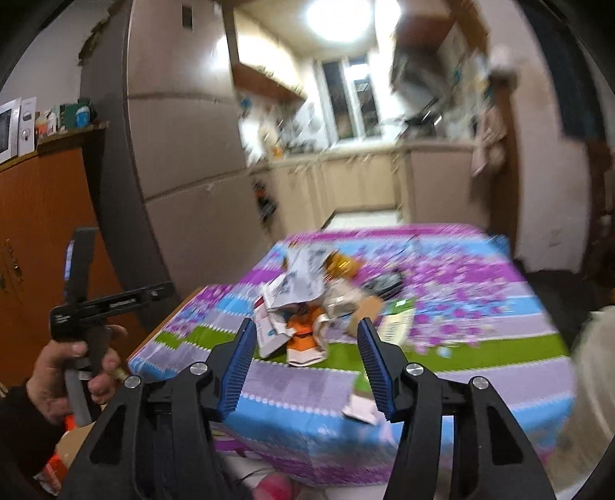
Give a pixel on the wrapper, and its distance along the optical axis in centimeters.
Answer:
(300,285), 31.5 centimeters

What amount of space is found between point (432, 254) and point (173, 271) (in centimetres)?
71.4

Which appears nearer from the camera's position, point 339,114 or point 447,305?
point 447,305

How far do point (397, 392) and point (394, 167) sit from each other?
2883mm

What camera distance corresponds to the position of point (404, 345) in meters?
0.277

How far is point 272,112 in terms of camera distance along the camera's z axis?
8.404 feet

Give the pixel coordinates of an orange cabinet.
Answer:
[39, 215]

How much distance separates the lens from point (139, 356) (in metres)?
0.373

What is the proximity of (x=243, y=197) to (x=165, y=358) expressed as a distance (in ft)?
2.555

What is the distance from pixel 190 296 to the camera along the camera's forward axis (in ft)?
2.078

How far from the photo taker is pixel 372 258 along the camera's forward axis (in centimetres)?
52.3

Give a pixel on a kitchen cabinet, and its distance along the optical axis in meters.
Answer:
(365, 192), 2.774 meters

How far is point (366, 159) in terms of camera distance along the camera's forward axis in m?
2.573

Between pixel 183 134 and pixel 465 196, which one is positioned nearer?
pixel 183 134

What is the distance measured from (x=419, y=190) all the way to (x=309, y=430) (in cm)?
133.7

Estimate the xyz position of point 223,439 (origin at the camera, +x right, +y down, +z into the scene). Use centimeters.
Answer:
(-13.2, 28.0, 28.1)

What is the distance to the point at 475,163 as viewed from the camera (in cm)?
92.3

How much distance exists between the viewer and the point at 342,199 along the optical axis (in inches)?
114.83

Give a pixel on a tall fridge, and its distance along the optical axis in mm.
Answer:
(185, 154), 661 mm

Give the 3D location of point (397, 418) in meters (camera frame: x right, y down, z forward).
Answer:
(0.029, 0.050, 0.060)

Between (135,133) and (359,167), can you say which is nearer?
(135,133)
